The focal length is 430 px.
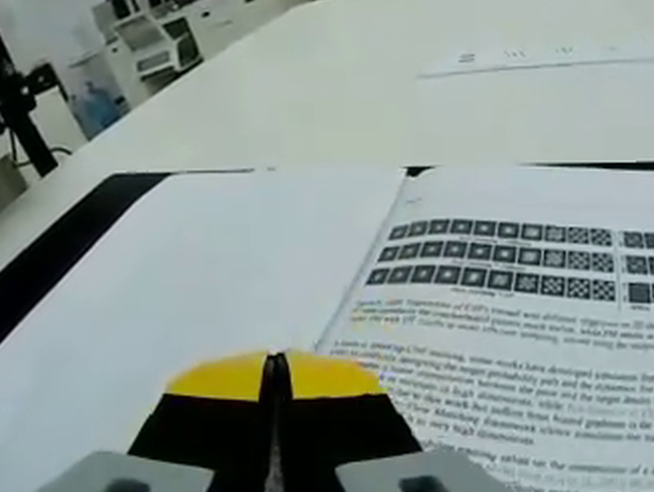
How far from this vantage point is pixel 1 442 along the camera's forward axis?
5.43 inches

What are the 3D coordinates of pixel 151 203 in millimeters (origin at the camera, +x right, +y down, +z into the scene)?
(-127, -28, 290)

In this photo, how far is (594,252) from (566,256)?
11 mm

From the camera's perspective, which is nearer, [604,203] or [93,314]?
[604,203]

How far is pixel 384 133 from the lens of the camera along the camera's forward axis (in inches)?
10.54

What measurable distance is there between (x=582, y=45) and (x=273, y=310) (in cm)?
32.3

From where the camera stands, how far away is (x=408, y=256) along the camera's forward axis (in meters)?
0.165

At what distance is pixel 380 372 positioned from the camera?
129 mm

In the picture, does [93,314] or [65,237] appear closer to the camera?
[93,314]

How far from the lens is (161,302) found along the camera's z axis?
19.4 cm

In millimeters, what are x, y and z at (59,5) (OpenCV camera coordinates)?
(-2790, -2464, 3261)

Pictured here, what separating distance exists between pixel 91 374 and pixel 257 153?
19.7cm

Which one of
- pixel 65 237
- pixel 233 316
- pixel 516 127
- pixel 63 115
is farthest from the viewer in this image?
pixel 63 115

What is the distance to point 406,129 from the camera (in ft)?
0.867

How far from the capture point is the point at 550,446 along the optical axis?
0.092m

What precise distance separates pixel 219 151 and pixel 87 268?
0.145 m

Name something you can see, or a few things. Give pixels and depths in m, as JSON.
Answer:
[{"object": "printed page", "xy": [552, 346], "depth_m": 0.114}]

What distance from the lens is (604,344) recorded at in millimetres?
106
